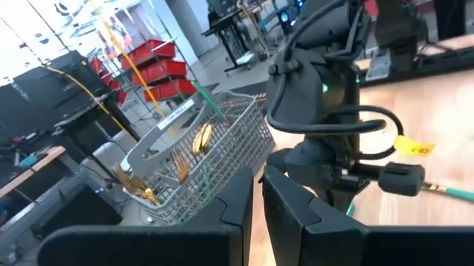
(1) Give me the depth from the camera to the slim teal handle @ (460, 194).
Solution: approx. 30.3 cm
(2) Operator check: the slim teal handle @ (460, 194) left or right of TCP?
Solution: right
